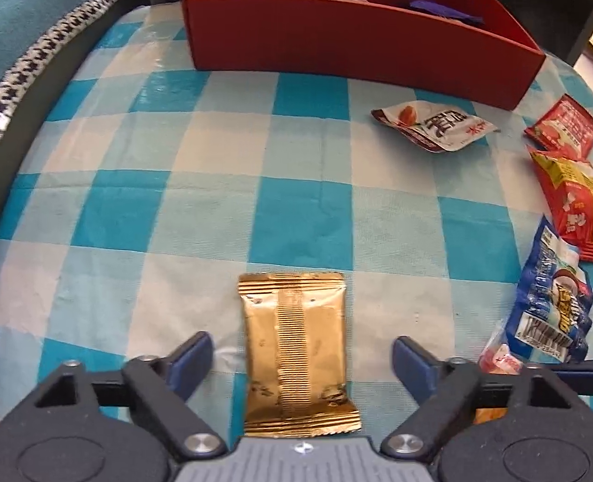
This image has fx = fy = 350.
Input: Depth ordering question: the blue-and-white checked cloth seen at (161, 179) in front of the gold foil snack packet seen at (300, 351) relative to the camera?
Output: nope
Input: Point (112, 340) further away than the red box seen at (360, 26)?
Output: nope
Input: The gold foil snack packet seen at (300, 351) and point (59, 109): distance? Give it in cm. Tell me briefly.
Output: Just about 27.8 centimetres.
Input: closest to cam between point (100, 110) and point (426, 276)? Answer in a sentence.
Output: Point (426, 276) is closest.
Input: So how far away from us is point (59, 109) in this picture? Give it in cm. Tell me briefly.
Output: Close to 23.3 centimetres.
